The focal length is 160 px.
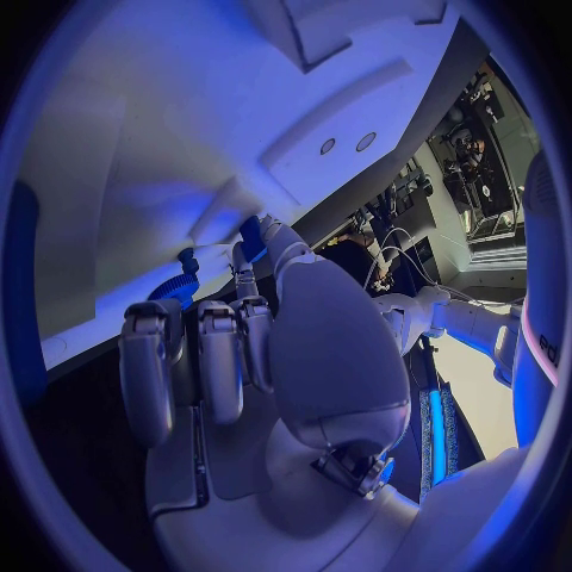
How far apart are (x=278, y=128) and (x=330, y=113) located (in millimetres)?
31

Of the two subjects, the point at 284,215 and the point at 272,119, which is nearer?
the point at 272,119

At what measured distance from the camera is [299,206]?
18.2 centimetres

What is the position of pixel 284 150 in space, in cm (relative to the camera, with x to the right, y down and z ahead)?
(0.1, -6.2, 7.9)

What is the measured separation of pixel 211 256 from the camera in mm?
161

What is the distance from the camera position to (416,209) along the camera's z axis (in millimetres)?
1013

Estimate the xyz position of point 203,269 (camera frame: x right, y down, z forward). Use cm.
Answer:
(-9.2, -1.5, 17.4)

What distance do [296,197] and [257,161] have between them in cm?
6.3

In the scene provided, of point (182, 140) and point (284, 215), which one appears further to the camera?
point (284, 215)

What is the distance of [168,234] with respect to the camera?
0.085m

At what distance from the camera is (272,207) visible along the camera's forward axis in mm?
136

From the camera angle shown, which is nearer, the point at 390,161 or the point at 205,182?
the point at 205,182

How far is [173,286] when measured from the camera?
0.135m

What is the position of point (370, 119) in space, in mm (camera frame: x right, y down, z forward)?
(62, -94, 79)

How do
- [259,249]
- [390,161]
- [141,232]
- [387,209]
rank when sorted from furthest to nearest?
[387,209], [390,161], [259,249], [141,232]

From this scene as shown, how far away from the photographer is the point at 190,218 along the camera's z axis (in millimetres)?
88

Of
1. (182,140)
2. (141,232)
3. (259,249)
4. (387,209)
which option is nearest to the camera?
(182,140)

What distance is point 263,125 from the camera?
0.063 metres

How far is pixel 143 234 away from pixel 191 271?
5.1cm

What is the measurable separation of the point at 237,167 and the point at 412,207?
1.551 metres

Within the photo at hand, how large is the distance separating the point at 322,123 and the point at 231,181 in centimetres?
5.9

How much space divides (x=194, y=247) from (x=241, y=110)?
9.6cm

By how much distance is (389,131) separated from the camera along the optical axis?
10.6 cm
